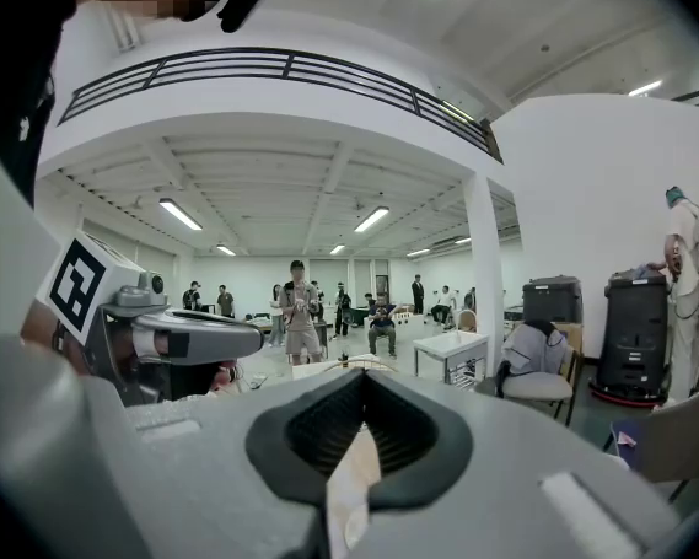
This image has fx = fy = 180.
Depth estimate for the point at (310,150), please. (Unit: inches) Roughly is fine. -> about 69 inches
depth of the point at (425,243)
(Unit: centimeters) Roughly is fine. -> about 489 centimeters
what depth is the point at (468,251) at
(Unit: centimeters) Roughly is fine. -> about 456 centimeters
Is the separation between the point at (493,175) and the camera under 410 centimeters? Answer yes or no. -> yes
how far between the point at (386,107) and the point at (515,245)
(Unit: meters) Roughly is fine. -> about 4.36 meters
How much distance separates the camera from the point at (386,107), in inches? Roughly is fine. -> about 53 inches
